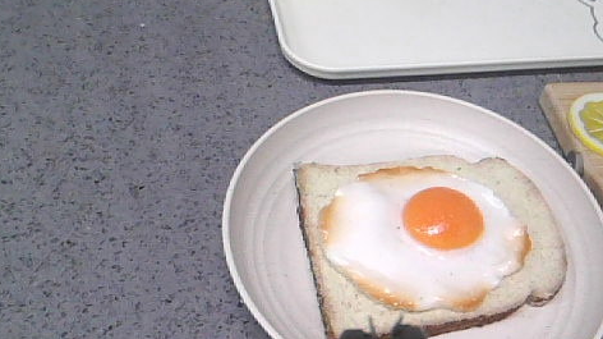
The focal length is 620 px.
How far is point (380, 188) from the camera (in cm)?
32.4
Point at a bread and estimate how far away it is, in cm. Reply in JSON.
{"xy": [346, 307], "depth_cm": 28.8}
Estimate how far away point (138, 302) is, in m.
0.293
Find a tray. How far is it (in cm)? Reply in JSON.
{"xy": [392, 8], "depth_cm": 48.1}
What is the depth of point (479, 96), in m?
0.427
